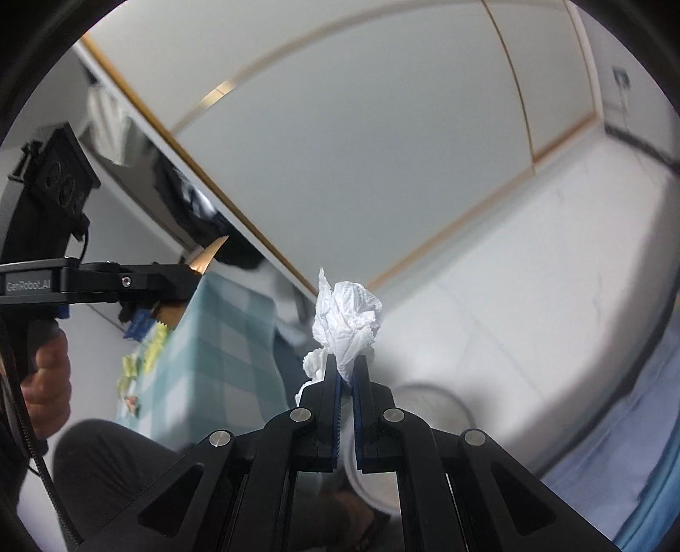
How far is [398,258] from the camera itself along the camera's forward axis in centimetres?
66.8

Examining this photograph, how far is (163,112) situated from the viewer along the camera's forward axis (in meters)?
0.274

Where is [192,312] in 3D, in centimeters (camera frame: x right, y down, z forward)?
(-30.5, 3.4, 45.3)

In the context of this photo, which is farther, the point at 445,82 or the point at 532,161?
the point at 532,161

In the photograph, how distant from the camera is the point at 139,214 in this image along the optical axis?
1.971m

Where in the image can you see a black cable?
(25,429)

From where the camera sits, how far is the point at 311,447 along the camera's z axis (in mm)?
68

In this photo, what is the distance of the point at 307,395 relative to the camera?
9.4cm

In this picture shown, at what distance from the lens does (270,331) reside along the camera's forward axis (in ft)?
2.060

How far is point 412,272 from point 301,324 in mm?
427

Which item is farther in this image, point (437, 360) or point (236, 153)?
point (437, 360)

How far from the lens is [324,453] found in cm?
6.6

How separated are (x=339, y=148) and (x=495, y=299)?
0.525 metres

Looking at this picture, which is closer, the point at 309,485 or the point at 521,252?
the point at 309,485

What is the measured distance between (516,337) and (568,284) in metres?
0.221

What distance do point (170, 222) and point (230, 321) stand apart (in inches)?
98.60

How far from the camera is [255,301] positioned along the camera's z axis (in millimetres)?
628

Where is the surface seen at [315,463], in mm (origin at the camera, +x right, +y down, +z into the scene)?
(-9, 49, 65)
